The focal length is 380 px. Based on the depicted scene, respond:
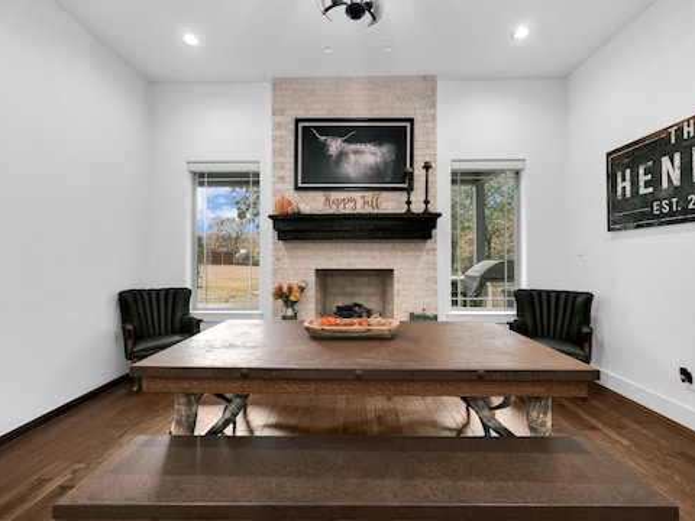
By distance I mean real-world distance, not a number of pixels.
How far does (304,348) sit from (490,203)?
3.37 metres

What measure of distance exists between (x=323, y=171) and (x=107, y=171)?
209cm

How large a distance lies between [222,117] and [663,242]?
14.0ft

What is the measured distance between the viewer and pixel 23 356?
255 centimetres

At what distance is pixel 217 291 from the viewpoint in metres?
4.42

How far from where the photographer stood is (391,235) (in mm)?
4047

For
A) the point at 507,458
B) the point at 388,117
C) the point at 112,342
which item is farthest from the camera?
the point at 388,117

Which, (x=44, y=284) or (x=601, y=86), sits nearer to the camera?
(x=44, y=284)

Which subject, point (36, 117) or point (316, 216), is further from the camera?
point (316, 216)

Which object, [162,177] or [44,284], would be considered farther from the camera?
[162,177]

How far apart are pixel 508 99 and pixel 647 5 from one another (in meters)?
1.33

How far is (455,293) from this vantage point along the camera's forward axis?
430 centimetres

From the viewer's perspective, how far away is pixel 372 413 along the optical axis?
2865mm

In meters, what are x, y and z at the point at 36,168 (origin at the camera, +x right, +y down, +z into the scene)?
(-2.23, -0.66, 2.68)

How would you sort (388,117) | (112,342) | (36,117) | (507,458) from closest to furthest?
(507,458), (36,117), (112,342), (388,117)

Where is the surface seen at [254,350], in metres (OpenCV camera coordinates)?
(-0.41, 0.40, 1.65)

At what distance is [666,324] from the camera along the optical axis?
283 cm

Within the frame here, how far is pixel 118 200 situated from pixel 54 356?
154 cm

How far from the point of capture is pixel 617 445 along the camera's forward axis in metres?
2.39

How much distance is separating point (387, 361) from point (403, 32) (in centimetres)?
303

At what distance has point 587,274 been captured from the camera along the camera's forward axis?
147 inches

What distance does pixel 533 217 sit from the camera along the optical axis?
4.12 metres

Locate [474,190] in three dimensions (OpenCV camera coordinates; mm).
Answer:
(1457, -810, 4347)
